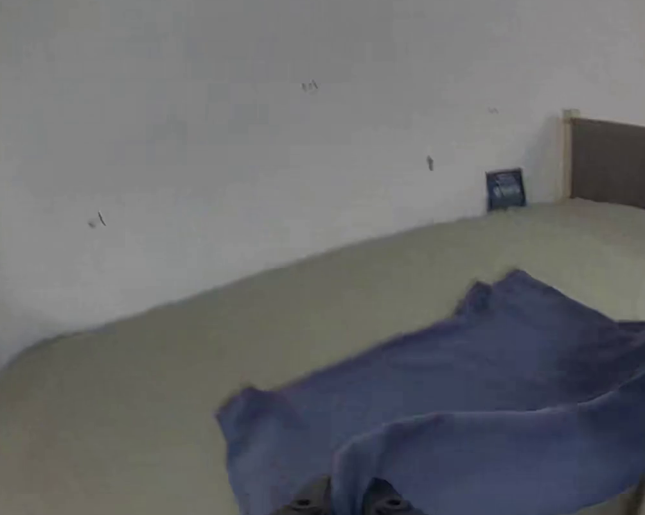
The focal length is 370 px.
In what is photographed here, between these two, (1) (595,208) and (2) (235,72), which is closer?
(2) (235,72)

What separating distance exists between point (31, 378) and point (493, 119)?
1.53m

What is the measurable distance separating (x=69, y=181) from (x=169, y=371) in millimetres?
623

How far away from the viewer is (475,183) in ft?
3.78

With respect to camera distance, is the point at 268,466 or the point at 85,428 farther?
the point at 85,428

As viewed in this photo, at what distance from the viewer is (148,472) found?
38.0 cm

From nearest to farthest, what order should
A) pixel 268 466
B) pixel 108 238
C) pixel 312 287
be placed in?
pixel 268 466 → pixel 312 287 → pixel 108 238

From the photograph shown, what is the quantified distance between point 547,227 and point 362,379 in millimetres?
769

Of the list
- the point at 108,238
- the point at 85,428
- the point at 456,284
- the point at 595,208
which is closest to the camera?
the point at 85,428

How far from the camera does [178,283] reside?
984 millimetres

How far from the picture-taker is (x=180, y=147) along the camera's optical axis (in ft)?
2.93

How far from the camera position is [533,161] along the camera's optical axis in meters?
1.19

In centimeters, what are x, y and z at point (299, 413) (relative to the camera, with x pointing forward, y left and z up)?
(43.1, 3.1, -19.7)

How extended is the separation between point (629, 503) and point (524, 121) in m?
1.25

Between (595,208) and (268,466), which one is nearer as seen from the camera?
(268,466)

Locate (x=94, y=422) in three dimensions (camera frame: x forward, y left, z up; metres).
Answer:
(0.490, 0.388, -0.252)

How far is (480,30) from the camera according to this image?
39.02 inches

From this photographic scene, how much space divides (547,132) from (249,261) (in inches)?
45.43

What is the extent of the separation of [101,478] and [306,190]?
837mm

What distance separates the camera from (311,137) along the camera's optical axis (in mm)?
976

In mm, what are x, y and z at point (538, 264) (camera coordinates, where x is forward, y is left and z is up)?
(705, -467, 2)

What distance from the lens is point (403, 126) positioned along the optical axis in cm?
103.5

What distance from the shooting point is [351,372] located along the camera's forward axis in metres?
0.49
